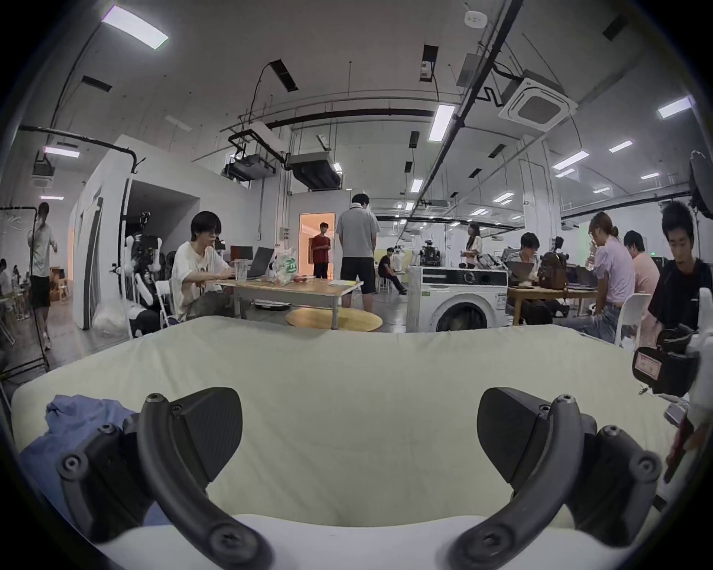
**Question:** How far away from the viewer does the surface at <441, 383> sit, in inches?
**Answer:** around 18.2 inches

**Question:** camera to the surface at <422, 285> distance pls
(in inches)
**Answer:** around 46.1 inches

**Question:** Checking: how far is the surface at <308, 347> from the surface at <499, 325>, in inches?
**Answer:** around 45.9 inches

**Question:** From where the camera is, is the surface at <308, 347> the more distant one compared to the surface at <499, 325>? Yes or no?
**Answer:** no

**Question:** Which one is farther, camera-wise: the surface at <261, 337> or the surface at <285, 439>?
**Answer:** the surface at <261, 337>

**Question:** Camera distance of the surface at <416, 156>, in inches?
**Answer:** around 264.5 inches

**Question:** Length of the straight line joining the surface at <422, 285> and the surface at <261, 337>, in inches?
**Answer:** around 34.5 inches

